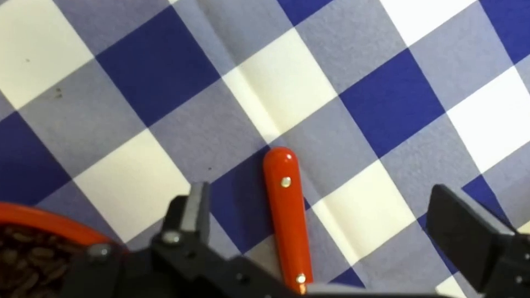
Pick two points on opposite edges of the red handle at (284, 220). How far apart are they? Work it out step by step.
Actual span ≈ 1.5 cm
Edges: (273, 222), (304, 218)
Apparent span = √((304 - 273)² + (222 - 218)²) = 31 px
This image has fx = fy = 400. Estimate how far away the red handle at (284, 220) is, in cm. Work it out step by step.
Depth = focal length × actual span / apparent span = 400 × 1.5 / 31 = 19.4 cm
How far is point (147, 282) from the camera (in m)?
0.11
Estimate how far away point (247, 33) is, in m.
0.19
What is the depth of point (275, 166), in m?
0.19
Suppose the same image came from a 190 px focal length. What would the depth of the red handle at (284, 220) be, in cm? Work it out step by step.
Depth = focal length × actual span / apparent span = 190 × 1.5 / 31 = 9.2 cm
